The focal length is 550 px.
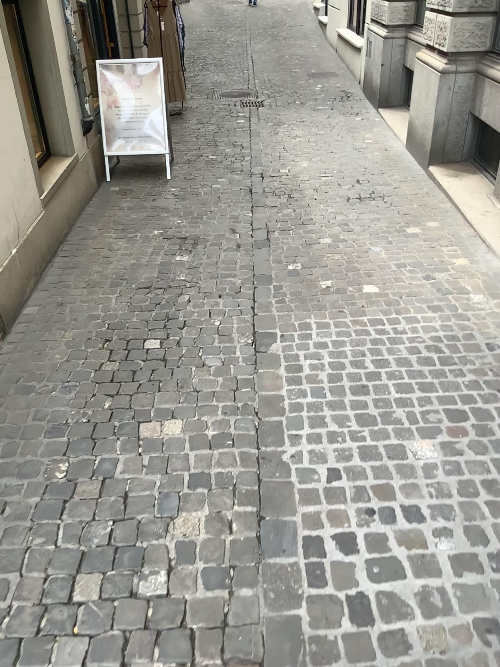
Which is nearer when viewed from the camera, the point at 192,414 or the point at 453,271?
the point at 192,414

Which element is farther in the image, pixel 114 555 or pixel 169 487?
pixel 169 487

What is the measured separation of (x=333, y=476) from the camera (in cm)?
215

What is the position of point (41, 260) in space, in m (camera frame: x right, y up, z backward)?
(-1.44, 0.46, -3.84)

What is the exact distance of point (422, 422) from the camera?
2379mm

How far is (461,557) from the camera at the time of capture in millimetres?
1813

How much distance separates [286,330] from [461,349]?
35.9 inches

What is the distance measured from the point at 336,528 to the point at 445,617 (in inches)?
17.0

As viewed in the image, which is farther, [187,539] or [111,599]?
[187,539]

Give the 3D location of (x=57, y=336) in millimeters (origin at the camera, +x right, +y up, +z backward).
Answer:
(-1065, -55, -3082)

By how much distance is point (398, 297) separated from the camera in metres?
3.37

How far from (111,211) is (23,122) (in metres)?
1.15

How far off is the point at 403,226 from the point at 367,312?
1.53 meters

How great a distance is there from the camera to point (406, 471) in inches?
84.4

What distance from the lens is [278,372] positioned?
2.75 meters

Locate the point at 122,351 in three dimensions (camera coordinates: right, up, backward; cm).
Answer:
(-67, -14, -294)

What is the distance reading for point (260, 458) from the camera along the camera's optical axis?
2.25 m

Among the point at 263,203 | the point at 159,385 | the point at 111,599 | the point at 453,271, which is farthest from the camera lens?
the point at 263,203

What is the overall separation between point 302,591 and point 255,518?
324 mm

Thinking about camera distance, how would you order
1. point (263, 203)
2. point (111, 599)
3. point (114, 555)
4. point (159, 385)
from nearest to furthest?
point (111, 599), point (114, 555), point (159, 385), point (263, 203)

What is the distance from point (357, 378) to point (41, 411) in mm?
1477

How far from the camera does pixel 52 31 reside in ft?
14.1

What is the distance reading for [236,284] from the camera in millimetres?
3596
